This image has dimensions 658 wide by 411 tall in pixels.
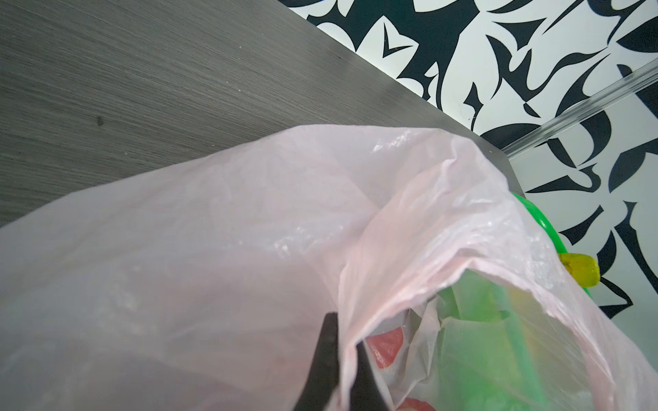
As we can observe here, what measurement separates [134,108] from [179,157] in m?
0.054

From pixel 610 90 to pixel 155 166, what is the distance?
1.026m

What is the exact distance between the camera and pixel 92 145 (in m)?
0.174

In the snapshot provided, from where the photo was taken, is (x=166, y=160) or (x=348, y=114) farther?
(x=348, y=114)

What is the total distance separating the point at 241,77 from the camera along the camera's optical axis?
283 millimetres

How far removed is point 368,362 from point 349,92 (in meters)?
0.399

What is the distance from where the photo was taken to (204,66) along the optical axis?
0.855ft

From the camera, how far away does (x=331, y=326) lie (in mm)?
85

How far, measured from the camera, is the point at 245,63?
0.975 feet

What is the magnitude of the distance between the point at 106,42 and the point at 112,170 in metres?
0.126

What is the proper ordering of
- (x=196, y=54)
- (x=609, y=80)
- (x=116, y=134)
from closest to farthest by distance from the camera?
(x=116, y=134) < (x=196, y=54) < (x=609, y=80)

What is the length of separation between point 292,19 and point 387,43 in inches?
8.49

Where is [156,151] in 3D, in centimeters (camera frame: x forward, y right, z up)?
(19.7, -15.6, 3.6)

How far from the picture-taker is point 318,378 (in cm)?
6.3

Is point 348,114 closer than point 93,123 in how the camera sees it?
No

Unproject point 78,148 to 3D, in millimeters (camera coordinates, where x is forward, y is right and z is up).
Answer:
(169, -191, 33)

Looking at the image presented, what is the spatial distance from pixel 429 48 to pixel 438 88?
114 millimetres

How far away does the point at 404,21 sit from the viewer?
470 millimetres

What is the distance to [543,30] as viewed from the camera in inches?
19.85

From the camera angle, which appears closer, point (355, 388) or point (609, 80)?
point (355, 388)

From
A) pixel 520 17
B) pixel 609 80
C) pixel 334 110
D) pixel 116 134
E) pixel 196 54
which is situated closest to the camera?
pixel 116 134

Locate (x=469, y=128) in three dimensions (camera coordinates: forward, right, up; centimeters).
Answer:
(72.7, 41.6, 20.1)

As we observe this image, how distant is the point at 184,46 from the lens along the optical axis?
0.257m
